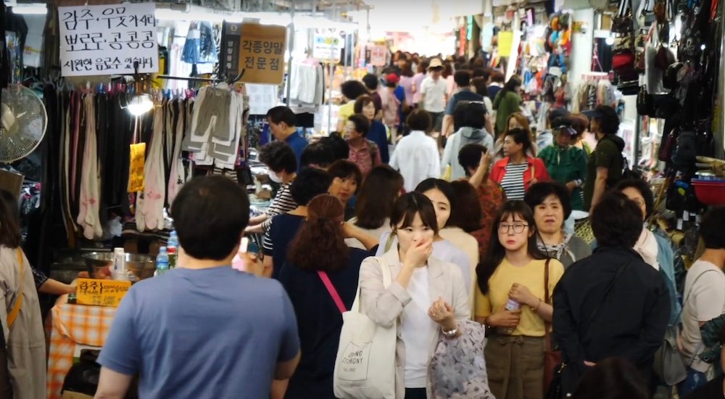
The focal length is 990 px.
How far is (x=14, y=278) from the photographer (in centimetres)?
473

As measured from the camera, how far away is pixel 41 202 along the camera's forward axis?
704cm

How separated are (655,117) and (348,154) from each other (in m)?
2.72

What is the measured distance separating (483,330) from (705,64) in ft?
12.9

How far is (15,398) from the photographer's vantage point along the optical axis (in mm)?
4633

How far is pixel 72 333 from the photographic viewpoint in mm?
5184

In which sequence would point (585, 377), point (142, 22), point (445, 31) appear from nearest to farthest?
point (585, 377)
point (142, 22)
point (445, 31)

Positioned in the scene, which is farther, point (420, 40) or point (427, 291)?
point (420, 40)

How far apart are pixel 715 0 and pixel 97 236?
186 inches

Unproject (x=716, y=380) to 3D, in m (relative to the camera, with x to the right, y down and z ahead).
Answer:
(1.30, 0.67, 3.63)

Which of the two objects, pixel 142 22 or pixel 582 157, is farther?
pixel 582 157

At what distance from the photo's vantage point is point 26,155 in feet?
21.1

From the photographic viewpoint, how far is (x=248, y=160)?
9055 mm

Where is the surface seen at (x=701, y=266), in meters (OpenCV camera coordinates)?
(1.68, 0.33, 4.90)

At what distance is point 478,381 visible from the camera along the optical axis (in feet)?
13.3

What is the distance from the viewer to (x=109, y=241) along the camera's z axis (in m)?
7.46

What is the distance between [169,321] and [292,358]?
0.45 m

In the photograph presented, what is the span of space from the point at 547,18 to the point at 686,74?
442 inches

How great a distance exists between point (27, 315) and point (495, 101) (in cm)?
901

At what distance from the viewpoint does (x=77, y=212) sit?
7191 millimetres

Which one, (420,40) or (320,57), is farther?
(420,40)

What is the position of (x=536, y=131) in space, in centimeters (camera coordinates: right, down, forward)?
(261, -102, 1483)

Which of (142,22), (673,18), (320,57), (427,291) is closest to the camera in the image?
(427,291)
